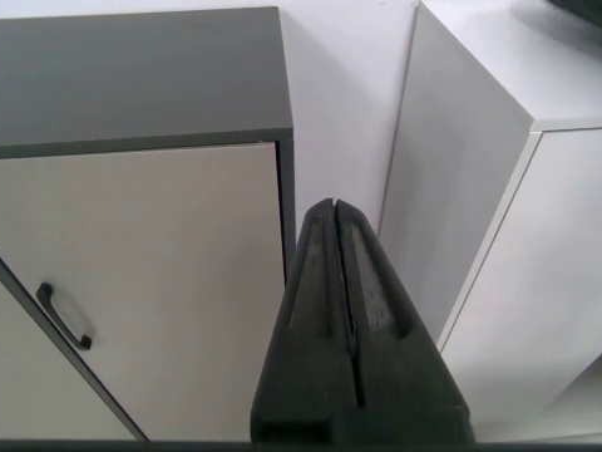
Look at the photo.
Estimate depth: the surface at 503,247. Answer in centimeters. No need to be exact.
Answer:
Approximately 38 cm.
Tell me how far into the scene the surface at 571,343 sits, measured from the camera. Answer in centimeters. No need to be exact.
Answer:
Roughly 53 cm.
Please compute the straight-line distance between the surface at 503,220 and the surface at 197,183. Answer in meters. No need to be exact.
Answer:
It comes to 0.26 m.
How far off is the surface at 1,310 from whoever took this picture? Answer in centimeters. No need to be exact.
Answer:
Around 40 cm.
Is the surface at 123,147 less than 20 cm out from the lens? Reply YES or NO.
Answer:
NO
